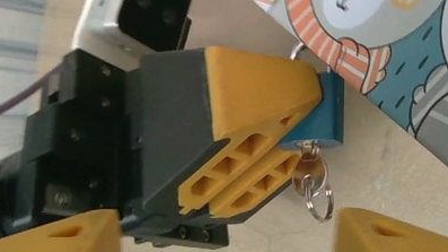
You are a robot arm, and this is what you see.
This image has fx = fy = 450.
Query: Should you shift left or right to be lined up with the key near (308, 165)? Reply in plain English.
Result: Easy: right.
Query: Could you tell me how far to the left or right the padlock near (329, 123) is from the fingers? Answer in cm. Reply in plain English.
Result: 3.3 cm to the right, more or less.
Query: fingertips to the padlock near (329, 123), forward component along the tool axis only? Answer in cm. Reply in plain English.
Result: About 5.5 cm.
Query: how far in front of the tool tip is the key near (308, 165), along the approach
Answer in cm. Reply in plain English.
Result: 5.8 cm.
